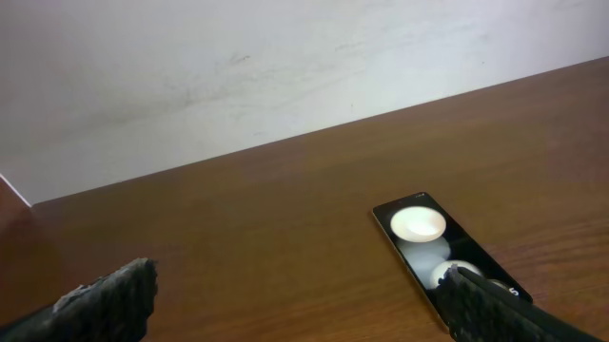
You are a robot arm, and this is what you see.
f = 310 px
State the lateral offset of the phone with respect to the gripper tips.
Right by 5.0 inches
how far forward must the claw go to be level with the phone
6.7 inches
